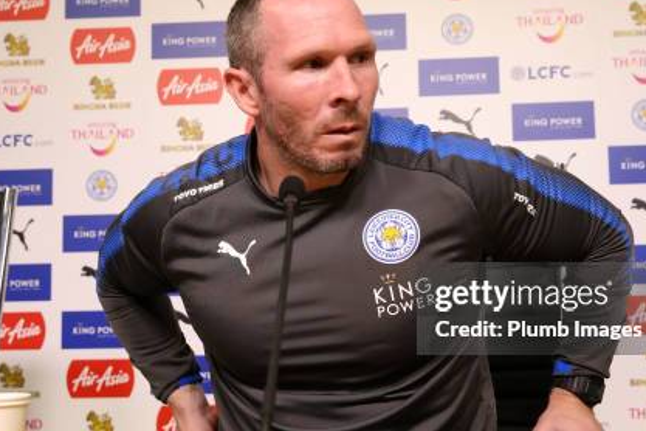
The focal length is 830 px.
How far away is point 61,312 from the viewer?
3.16 metres

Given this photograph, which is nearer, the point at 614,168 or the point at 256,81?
the point at 256,81

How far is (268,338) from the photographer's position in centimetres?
145

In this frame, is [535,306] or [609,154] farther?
[609,154]

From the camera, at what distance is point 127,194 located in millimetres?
3167

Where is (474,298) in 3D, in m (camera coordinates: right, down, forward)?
(0.28, 0.16, 1.56)

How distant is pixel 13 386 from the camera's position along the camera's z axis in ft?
10.5

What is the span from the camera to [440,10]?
10.3ft

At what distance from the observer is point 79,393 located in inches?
124

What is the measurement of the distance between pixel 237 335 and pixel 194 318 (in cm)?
12

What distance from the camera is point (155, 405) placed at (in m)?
3.13

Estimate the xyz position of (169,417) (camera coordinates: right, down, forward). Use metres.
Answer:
(-0.57, 0.75, 3.13)

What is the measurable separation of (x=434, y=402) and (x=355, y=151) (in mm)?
462

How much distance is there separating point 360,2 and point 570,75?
0.83 m

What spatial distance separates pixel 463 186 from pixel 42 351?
2.19 meters

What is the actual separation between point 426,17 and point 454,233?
1.81 meters

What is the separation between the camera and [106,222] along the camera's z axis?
10.3 feet

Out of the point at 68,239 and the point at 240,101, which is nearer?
the point at 240,101

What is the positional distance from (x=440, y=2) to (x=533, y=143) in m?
0.64

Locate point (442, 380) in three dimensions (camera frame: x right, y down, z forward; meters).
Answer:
(0.21, 0.29, 1.48)

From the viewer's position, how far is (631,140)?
3.02 metres
